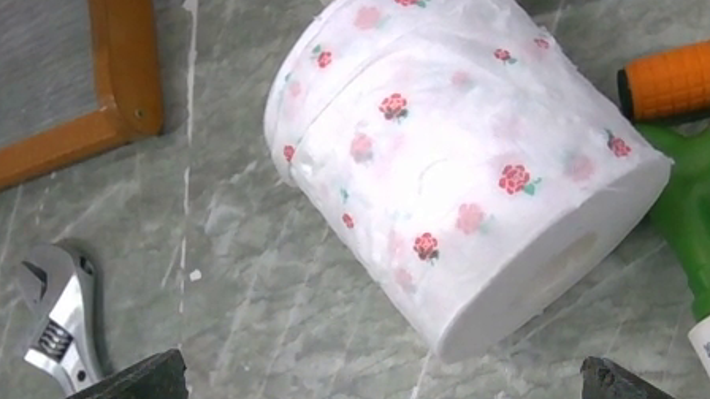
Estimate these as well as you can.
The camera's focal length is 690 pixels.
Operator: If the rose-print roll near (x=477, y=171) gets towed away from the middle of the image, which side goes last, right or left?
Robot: Left.
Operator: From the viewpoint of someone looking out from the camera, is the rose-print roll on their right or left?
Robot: Right.
